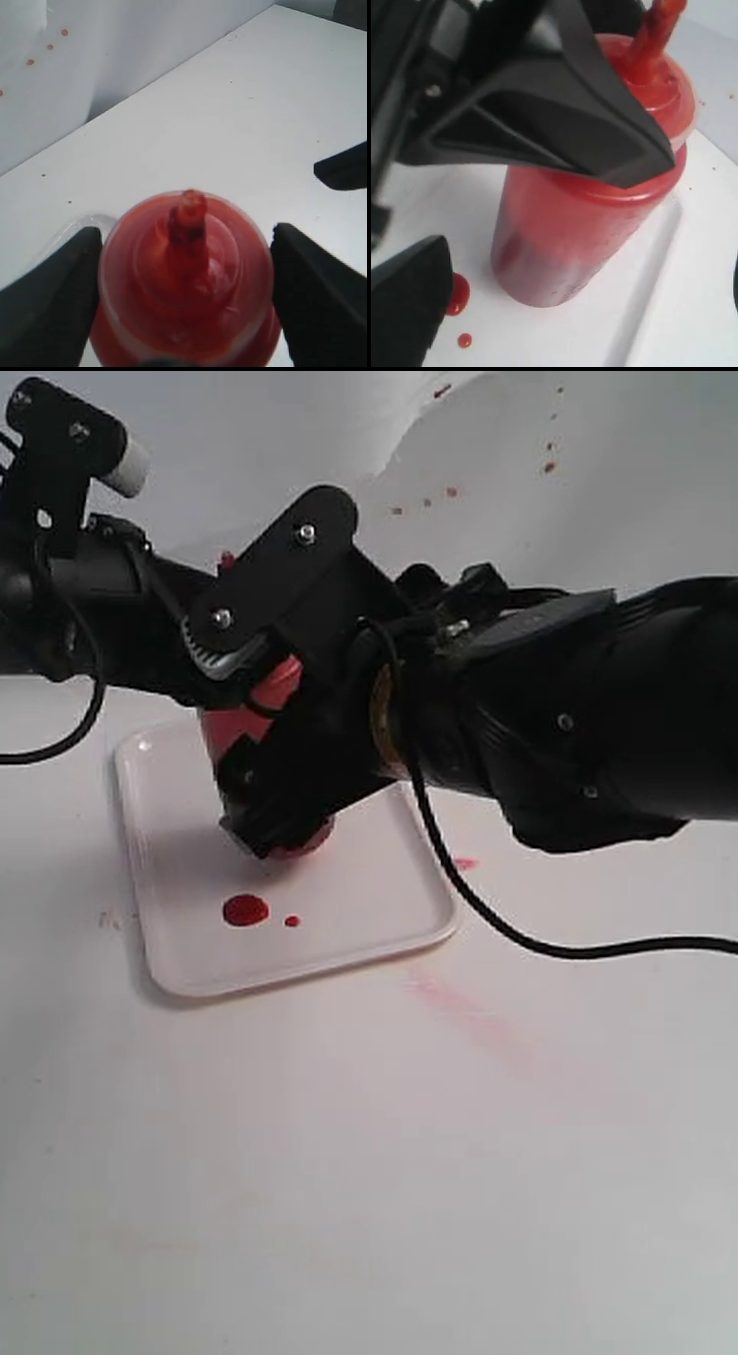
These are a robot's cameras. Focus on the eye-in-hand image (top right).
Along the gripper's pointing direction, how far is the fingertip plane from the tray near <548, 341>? 0.114 m.
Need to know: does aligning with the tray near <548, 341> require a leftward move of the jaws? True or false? True.
